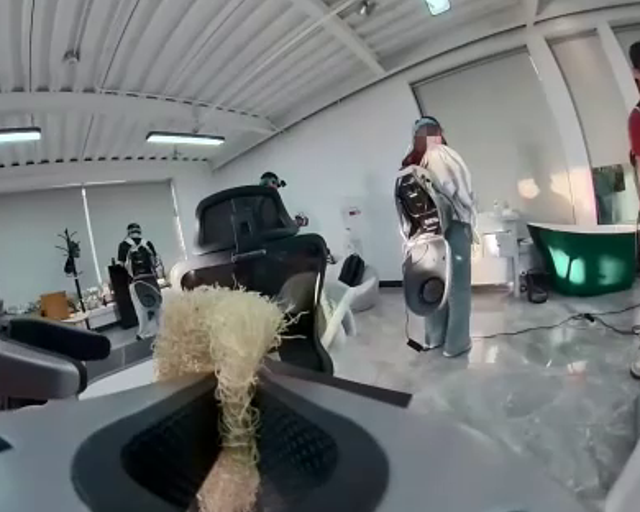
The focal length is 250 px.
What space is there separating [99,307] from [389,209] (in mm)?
4497

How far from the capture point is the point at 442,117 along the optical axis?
9.034 feet

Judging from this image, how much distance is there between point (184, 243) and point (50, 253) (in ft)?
7.63

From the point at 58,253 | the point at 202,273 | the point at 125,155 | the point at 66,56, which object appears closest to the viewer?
the point at 202,273

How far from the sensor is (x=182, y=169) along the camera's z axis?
409.5 centimetres

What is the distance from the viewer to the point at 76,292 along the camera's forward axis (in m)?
2.60

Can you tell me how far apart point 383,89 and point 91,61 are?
3.29 m

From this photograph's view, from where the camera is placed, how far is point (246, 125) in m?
3.38

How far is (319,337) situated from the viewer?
0.96 m

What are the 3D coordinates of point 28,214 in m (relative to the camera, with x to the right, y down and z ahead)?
(-4.213, -0.640, 2.013)

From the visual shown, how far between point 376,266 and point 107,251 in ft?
13.56

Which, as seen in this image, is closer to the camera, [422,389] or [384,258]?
[422,389]

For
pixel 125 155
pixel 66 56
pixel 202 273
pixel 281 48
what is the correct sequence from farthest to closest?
pixel 125 155, pixel 281 48, pixel 66 56, pixel 202 273

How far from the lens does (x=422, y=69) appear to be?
2.66 meters

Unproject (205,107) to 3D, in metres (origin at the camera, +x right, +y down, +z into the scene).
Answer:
(-1.397, -2.003, 2.737)

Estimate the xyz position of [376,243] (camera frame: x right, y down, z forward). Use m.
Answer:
(0.748, -0.159, 3.378)

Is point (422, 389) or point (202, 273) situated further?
point (422, 389)

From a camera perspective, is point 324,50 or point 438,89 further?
point 438,89

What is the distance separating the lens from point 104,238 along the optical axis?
297.8 centimetres

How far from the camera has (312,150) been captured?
11.933ft

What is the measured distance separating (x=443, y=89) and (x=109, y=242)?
5225mm

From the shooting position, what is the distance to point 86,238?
2.77 metres

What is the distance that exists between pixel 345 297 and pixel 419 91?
300.7 centimetres
